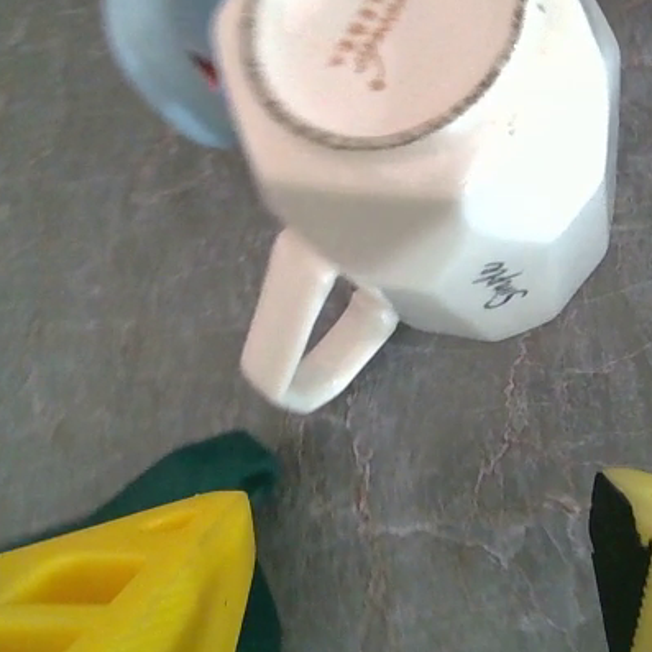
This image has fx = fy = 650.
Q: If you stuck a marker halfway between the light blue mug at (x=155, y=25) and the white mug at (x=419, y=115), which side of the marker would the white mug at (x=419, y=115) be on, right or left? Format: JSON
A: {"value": "right"}
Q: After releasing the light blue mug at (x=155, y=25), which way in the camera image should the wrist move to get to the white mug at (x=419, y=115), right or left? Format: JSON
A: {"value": "right"}
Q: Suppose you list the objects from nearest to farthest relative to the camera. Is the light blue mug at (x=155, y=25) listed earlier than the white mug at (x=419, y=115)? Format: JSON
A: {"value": "no"}
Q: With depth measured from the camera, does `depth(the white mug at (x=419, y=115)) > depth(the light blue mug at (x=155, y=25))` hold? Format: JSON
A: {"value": "no"}
